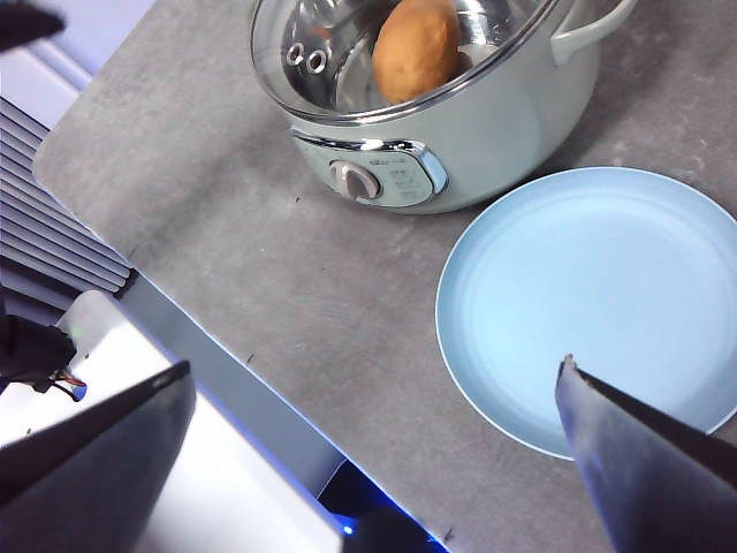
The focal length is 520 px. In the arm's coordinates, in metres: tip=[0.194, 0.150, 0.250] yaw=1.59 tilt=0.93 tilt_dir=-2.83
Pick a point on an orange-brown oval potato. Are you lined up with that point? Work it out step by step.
Orange-brown oval potato: at (416, 51)
Where the gripper would land if it went straight down: (510, 489)
Error right in the image ≈ -0.018 m
Error up in the image ≈ 0.287 m
Image right, in the arm's axes = (cos(yaw), sin(yaw)) = (cos(1.59), sin(1.59)) = (-0.019, 1.000)
Image up, in the arm's axes = (-sin(yaw), cos(yaw)) = (-1.000, -0.019)
Move = error right × image right + error up × image up = -0.018 × (-0.019, 1.000) + 0.287 × (-1.000, -0.019) = (-0.287, -0.023) m
Target = tip + move = (0.194, 0.150) + (-0.287, -0.023) = (-0.093, 0.127) m
Length of the move = √((-0.287)² + (-0.023)²) = 0.288 m
Lined up (within 0.02 m)? 0.288 ≥ 0.02, so no
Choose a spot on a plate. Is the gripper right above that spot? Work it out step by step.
Plate: at (605, 265)
Where the gripper would land if it went straight down: (510, 489)
Error right in the image ≈ 0.084 m
Error up in the image ≈ 0.139 m
Image right, in the arm's axes = (cos(yaw), sin(yaw)) = (cos(1.59), sin(1.59)) = (-0.019, 1.000)
Image up, in the arm's axes = (-sin(yaw), cos(yaw)) = (-1.000, -0.019)
Move = error right × image right + error up × image up = 0.084 × (-0.019, 1.000) + 0.139 × (-1.000, -0.019) = (-0.141, 0.081) m
Target = tip + move = (0.194, 0.150) + (-0.141, 0.081) = (0.053, 0.231) m
Length of the move = √((-0.141)² + 0.081²) = 0.163 m
Lined up (within 0.02 m)? 0.163 ≥ 0.02, so no
